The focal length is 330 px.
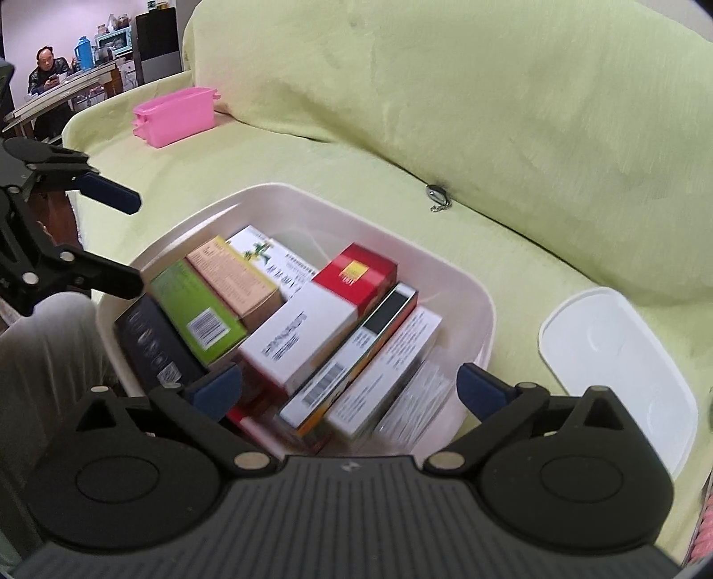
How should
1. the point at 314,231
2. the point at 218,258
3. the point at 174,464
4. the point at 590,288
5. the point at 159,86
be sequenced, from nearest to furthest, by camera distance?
the point at 174,464
the point at 218,258
the point at 314,231
the point at 590,288
the point at 159,86

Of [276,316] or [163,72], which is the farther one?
[163,72]

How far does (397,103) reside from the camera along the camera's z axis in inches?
20.98

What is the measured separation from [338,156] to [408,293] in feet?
1.675

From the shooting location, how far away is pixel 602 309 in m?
0.369

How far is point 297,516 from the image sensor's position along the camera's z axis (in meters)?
0.042

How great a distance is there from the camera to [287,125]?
77.3 centimetres

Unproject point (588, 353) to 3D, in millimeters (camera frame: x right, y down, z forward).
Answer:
(289, 82, 322)

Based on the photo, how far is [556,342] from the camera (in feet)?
1.104

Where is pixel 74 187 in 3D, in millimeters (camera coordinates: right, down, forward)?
(-197, -71, 174)

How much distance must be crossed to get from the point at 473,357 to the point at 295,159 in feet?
1.929

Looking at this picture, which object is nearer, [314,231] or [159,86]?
[314,231]

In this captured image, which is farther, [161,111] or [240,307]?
[161,111]

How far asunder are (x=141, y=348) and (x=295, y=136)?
687 millimetres

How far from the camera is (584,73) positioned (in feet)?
0.918

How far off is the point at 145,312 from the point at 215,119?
2.946ft

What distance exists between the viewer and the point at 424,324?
10.26 inches

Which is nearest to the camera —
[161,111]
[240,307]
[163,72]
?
[240,307]

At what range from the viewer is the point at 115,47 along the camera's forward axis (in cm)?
192.8

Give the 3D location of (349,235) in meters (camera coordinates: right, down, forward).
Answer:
(0.001, -0.045, 0.299)

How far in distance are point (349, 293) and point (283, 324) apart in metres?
0.052

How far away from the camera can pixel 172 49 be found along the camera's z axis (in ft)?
5.497

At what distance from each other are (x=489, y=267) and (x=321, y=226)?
0.249m
